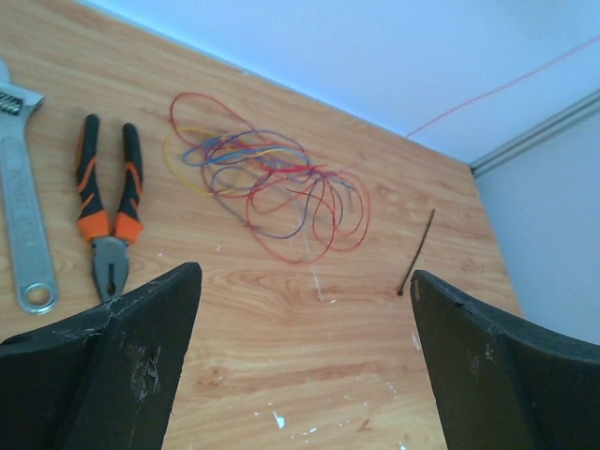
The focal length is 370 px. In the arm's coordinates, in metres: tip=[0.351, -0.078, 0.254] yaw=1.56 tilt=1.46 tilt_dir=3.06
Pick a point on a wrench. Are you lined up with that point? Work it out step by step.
Wrench: pixel (36, 286)
Where the gripper would land, going straight down: (157, 368)
Error right in the image ~ -0.110 m
Error up in the image ~ 0.046 m
Image right, in the arm's axes = (cos(yaw), sin(yaw)) = (cos(1.56), sin(1.56)) = (0.011, 1.000)
Image up, in the arm's axes = (-sin(yaw), cos(yaw)) = (-1.000, 0.011)
Move = error right * image right + error up * image up = -0.110 * (0.011, 1.000) + 0.046 * (-1.000, 0.011) = (-0.047, -0.109) m
New position = tip + move = (0.351, -0.078) + (-0.047, -0.109) = (0.304, -0.187) m
Length of the move = sqrt((-0.047)**2 + (-0.109)**2) = 0.119 m
Lined up (within 0.02 m)? 0.119 >= 0.02, so no
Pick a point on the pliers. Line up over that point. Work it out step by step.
Pliers: pixel (111, 262)
Where the gripper would land, going straight down: (157, 368)
Error right in the image ~ -0.063 m
Error up in the image ~ 0.079 m
Image right, in the arm's axes = (cos(yaw), sin(yaw)) = (cos(1.56), sin(1.56)) = (0.011, 1.000)
Image up, in the arm's axes = (-sin(yaw), cos(yaw)) = (-1.000, 0.011)
Move = error right * image right + error up * image up = -0.063 * (0.011, 1.000) + 0.079 * (-1.000, 0.011) = (-0.080, -0.062) m
New position = tip + move = (0.351, -0.078) + (-0.080, -0.062) = (0.271, -0.140) m
Length of the move = sqrt((-0.080)**2 + (-0.062)**2) = 0.101 m
Lined up before moving (within 0.02 m)? 0.101 >= 0.02, so no
